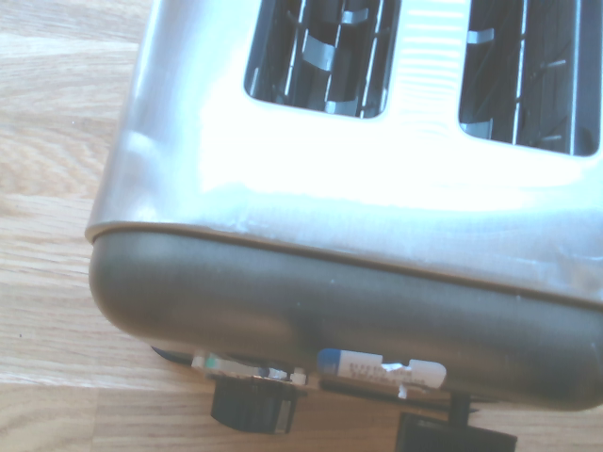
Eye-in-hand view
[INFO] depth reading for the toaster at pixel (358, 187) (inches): 5.5
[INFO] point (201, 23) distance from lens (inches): 6.1
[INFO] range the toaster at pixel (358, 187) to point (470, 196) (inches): 1.1
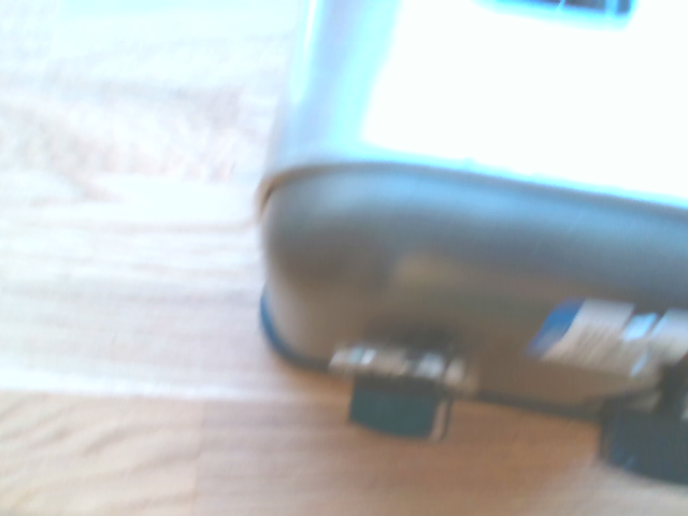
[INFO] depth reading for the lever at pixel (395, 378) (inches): 9.0
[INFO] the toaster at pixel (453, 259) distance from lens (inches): 5.5
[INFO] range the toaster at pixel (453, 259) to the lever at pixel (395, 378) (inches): 4.0
